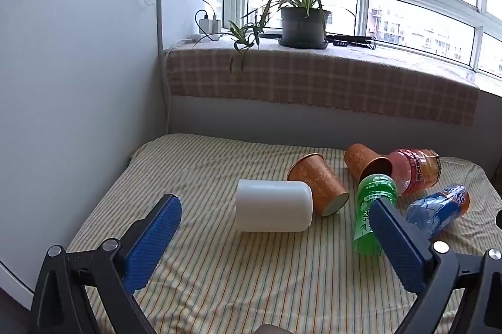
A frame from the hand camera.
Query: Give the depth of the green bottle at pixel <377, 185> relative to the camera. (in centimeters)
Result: It's 30.1 centimeters away.
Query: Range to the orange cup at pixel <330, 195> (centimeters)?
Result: Depth: 30.3 centimeters.
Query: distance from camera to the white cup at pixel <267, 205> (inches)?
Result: 10.6 inches or so.
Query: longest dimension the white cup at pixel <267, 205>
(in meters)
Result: Somewhere around 0.096 meters.
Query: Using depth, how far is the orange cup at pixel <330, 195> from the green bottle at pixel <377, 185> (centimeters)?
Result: Close to 7.3 centimeters.
